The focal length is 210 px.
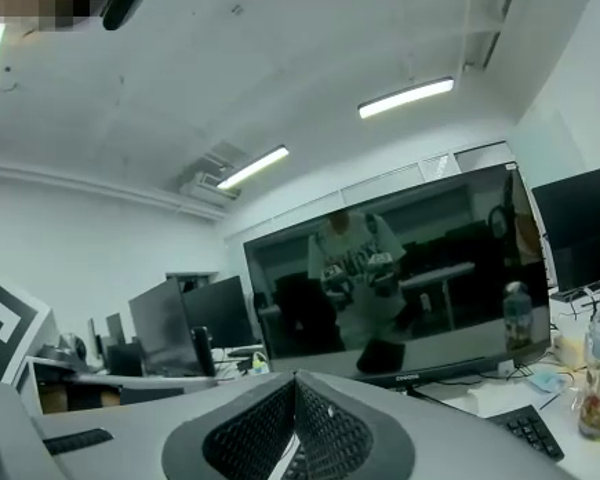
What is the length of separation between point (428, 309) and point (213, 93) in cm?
303.3

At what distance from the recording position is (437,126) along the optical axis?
256.5 centimetres

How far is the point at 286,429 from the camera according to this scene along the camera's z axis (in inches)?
2.99

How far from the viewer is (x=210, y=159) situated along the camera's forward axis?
10.225 feet

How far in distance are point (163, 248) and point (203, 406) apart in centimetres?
359.0

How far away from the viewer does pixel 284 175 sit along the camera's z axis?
3.46 meters

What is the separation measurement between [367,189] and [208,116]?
2.41 metres

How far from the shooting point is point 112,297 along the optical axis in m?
2.03

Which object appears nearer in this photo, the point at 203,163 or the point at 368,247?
the point at 368,247

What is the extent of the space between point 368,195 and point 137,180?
3510mm

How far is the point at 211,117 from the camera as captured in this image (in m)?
2.60

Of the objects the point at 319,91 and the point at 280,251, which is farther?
the point at 319,91

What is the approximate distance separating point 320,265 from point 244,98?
2944 millimetres

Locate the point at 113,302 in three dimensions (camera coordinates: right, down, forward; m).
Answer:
(-2.371, 0.717, 2.013)

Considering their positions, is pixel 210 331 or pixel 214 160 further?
pixel 214 160

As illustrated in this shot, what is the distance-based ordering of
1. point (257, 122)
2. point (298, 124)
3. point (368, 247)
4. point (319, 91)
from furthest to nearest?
point (298, 124), point (257, 122), point (319, 91), point (368, 247)

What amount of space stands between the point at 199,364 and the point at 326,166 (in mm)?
3131

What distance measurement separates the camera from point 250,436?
0.181ft

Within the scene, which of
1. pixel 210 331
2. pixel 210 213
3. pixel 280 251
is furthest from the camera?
pixel 210 213

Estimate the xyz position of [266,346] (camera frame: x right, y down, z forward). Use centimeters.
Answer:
(-7.7, 24.8, 44.0)

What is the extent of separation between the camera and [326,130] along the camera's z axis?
3212 millimetres

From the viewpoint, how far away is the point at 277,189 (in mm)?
3497

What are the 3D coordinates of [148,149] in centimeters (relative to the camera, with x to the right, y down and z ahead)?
(-218.9, -139.8, 259.0)
